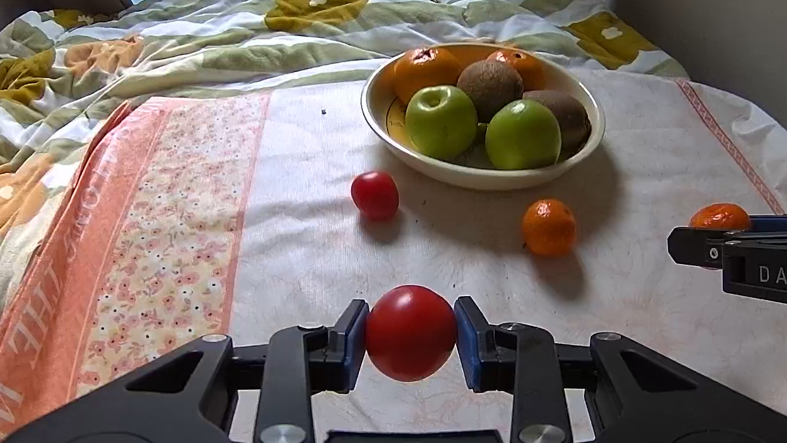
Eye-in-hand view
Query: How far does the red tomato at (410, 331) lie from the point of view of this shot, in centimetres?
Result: Roughly 13.1 centimetres
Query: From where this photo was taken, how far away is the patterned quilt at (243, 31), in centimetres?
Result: Roughly 92.2 centimetres
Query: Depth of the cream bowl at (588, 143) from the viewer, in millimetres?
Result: Roughly 321 millimetres
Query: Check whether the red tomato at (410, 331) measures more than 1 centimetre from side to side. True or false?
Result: True
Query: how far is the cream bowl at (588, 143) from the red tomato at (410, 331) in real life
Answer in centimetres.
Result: Roughly 25.0 centimetres
